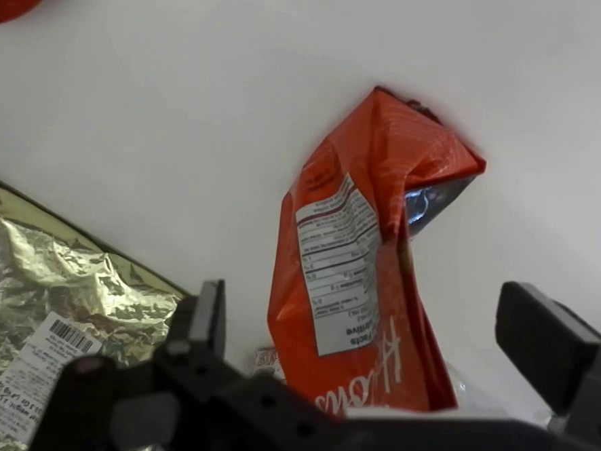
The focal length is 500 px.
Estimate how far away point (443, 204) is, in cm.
25.4
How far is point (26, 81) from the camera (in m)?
0.341
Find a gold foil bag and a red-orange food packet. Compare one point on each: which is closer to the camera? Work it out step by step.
Gold foil bag: at (12, 268), depth ≈ 47.2 cm
Red-orange food packet: at (347, 317), depth ≈ 23.1 cm
Depths: 23.1 < 47.2
Closer: red-orange food packet
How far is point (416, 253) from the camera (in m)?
0.335
